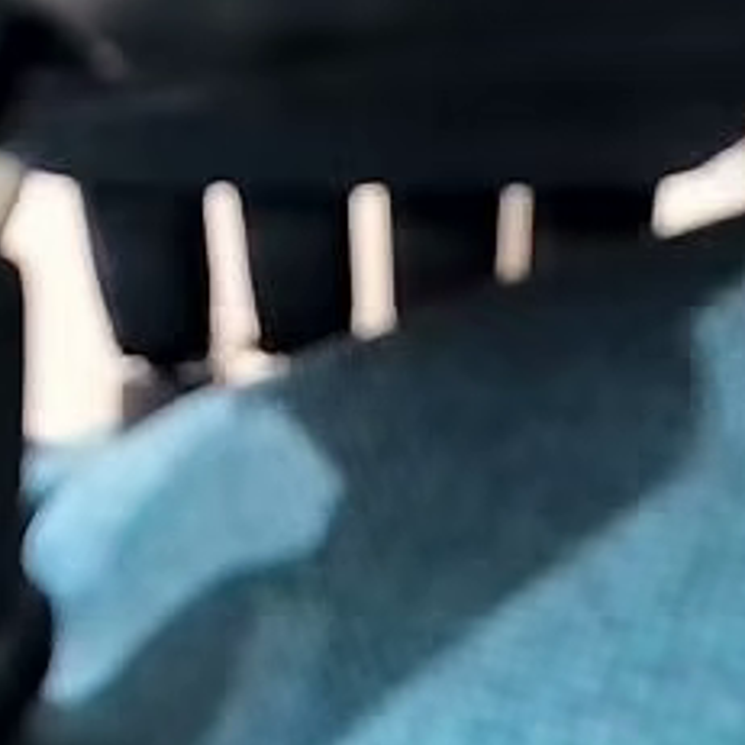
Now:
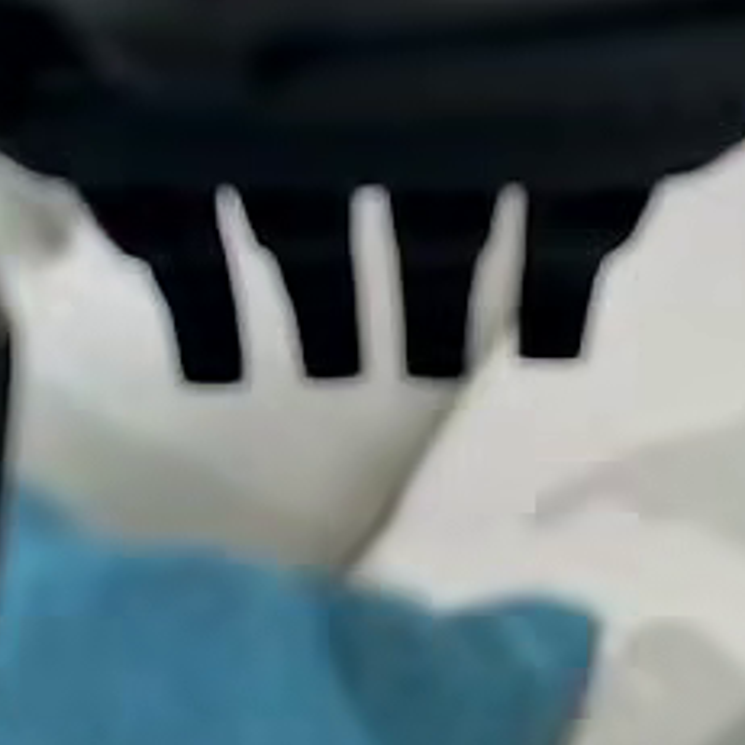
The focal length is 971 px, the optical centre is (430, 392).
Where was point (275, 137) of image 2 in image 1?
on the gripper
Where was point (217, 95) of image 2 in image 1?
on the gripper
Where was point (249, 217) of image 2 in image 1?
on the gripper
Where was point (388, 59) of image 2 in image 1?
on the gripper
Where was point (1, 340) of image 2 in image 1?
on the gripper
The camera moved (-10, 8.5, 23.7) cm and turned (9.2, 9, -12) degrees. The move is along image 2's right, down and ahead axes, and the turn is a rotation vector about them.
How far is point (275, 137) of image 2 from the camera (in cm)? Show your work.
Same point in image 1: it moves with the camera, so can't triangulate
Depth: about 6.9 cm
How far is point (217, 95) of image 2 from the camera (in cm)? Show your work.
Same point in image 1: it moves with the camera, so can't triangulate
Depth: about 6.4 cm
